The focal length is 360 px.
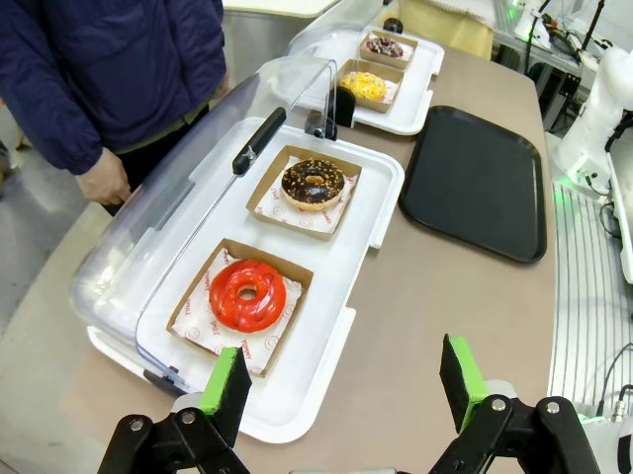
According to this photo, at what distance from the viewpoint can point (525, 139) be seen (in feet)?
2.19

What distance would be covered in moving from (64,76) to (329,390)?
24.60 inches

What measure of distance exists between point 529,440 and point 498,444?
1.1cm

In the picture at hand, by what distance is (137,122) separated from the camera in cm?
57.4

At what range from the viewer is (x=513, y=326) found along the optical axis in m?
0.45

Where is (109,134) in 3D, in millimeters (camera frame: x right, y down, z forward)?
(-383, -199, 566)

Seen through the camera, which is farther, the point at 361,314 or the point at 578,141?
the point at 578,141

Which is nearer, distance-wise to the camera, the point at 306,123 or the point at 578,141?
the point at 306,123

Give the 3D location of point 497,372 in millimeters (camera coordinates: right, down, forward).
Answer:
(238, 171, 408)

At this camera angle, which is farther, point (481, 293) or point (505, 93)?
point (505, 93)

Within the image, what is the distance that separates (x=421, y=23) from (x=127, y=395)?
136.3cm

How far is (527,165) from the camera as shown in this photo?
635 mm

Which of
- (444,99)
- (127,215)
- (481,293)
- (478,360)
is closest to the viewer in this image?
(127,215)

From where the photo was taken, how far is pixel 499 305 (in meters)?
0.46

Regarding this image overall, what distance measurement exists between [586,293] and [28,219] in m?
2.35

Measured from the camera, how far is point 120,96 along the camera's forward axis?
0.51m

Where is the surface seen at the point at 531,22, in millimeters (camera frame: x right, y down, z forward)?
(1039, -1066, 1271)

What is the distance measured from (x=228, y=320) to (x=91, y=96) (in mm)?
449

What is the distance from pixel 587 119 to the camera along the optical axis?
0.70m

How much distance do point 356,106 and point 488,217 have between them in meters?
0.33

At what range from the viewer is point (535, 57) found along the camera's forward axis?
124.8 centimetres

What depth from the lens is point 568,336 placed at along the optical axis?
1.881 feet

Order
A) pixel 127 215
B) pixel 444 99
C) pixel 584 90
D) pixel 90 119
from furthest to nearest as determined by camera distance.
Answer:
pixel 584 90
pixel 444 99
pixel 90 119
pixel 127 215
